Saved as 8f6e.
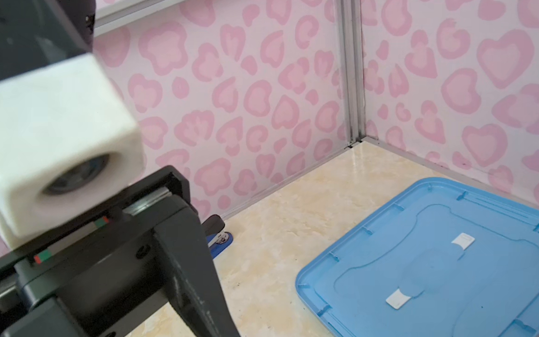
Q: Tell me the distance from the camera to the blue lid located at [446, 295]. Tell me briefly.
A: Roughly 41.4 cm.
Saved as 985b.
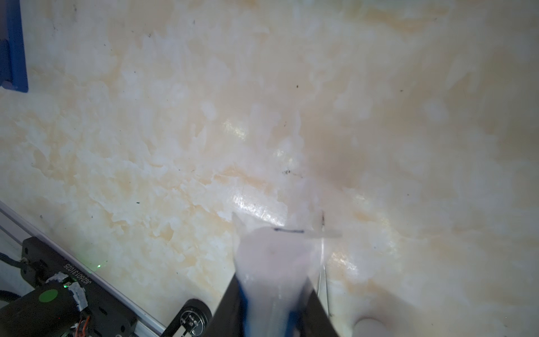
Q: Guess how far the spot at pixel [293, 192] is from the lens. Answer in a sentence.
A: The depth is 16.4 cm.
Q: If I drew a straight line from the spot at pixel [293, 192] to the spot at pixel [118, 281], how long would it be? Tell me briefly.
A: 25.6 cm or so.
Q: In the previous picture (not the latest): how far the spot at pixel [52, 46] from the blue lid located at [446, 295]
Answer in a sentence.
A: I get 47.9 cm.
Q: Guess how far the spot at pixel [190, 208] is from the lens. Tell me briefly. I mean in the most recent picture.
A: About 19.5 cm.
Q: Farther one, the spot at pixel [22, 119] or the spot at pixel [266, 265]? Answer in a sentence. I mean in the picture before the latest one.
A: I'd go with the spot at pixel [266, 265].
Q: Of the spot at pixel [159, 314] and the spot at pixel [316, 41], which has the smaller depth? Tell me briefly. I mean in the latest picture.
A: Should be the spot at pixel [316, 41].
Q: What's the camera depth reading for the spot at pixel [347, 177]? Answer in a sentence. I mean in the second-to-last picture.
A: The camera is 67.7 cm from the spot at pixel [347, 177].
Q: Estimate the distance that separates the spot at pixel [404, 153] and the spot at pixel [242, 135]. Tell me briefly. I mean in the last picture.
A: Around 12.7 cm, point to point.
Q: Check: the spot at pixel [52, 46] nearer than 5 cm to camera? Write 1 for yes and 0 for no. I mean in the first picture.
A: 0
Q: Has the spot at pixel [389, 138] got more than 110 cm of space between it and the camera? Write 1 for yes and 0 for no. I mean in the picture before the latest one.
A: 0
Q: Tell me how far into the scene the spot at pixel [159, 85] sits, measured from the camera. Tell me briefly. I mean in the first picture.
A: 58.9 cm, roughly.
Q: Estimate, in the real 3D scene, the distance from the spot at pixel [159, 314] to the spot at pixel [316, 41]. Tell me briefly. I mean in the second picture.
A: Looks like 32.3 cm.
